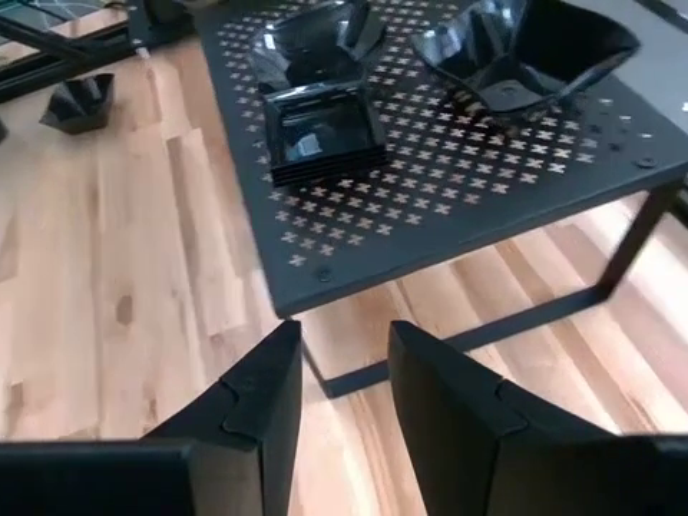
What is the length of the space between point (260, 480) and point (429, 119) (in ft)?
0.846

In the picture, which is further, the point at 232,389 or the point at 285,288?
the point at 285,288

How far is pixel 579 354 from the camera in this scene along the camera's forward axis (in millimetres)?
347

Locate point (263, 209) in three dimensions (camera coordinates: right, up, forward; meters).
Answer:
(-0.046, 0.027, 0.261)

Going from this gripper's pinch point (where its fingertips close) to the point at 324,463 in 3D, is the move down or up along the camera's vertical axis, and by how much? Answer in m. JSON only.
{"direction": "down", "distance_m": 0.126}

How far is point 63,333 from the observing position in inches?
16.31

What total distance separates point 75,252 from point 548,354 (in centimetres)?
45.3

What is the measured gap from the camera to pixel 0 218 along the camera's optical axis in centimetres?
51.2

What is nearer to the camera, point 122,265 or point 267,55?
point 267,55

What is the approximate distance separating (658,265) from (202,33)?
1.339 ft

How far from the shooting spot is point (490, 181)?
9.86 inches

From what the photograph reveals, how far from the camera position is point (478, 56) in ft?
0.964

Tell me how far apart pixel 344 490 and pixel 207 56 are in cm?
33.7

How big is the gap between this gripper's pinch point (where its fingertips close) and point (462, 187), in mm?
163

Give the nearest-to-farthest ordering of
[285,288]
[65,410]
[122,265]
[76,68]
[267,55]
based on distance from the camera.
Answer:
[285,288] → [267,55] → [65,410] → [122,265] → [76,68]

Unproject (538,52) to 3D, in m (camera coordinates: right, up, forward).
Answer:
(0.113, 0.121, 0.281)

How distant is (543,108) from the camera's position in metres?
0.246

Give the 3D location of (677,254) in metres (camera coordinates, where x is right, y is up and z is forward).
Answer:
(0.257, 0.003, 0.379)

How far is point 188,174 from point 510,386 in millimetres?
494

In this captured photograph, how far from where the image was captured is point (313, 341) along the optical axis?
0.380 meters

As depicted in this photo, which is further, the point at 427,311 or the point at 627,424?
the point at 427,311

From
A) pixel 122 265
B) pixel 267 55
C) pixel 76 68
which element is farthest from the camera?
pixel 76 68

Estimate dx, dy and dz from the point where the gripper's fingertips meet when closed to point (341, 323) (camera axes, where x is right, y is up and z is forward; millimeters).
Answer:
(-4, -35, 276)

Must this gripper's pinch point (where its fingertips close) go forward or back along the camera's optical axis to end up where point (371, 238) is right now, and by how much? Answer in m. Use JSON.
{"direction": "forward", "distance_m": 0.131}

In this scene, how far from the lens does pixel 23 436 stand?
1.187 feet

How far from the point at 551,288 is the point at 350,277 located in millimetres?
220

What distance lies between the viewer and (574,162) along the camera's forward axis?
0.250 meters
